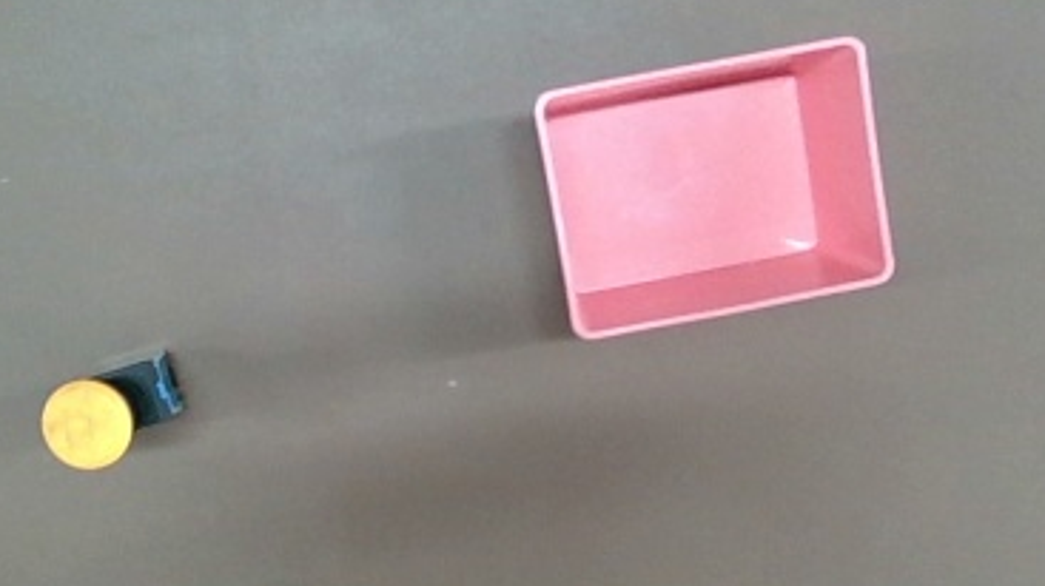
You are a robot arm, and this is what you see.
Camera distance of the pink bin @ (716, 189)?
around 54.4 centimetres
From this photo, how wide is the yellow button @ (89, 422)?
around 3.7 centimetres
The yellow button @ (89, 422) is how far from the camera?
around 45.4 centimetres
